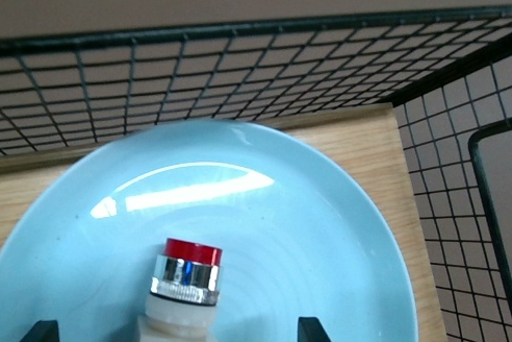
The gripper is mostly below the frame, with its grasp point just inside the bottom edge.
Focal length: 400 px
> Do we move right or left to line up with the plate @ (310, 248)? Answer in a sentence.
Compared with the jaws, the plate @ (310, 248) is off to the right.
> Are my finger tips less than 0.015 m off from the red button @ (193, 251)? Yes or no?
no
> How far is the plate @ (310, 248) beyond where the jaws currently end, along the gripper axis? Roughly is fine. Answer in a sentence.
The remaining forward travel before the fingers are even with the plate @ (310, 248) is 0.03 m.
